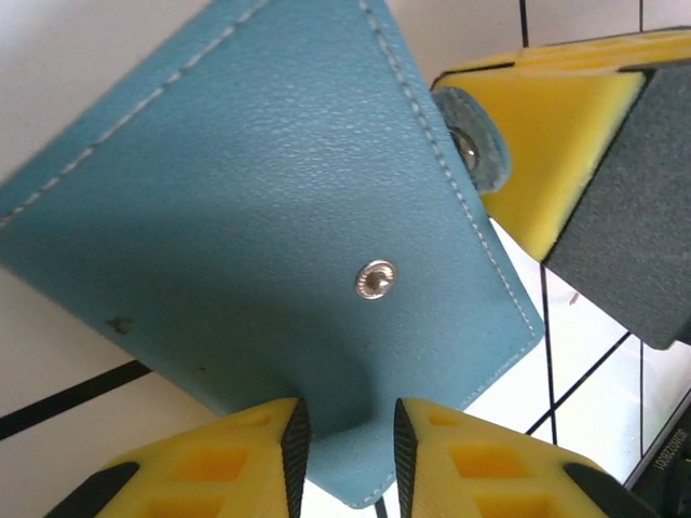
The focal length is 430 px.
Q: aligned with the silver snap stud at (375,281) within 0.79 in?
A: no
